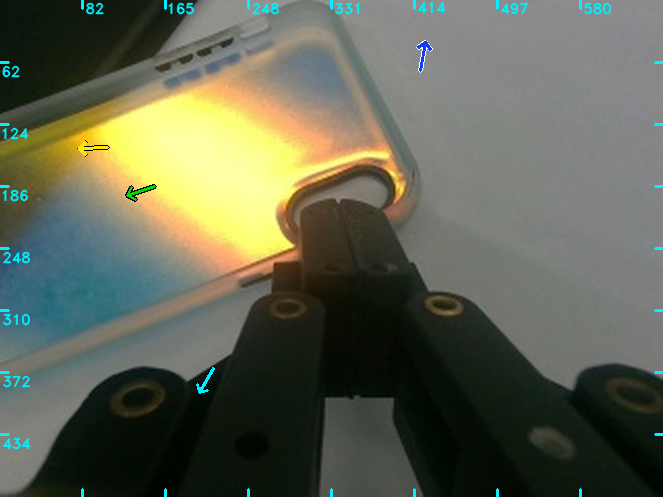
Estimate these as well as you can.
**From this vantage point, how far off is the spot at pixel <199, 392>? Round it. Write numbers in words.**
six centimetres

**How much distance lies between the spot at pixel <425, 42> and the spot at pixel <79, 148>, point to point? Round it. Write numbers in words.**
eleven centimetres

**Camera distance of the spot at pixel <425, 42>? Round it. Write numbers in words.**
fourteen centimetres

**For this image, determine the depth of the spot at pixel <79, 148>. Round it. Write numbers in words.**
fourteen centimetres

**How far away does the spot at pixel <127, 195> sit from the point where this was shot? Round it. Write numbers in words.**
thirteen centimetres

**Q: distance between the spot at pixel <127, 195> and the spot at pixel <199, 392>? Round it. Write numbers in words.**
nine centimetres

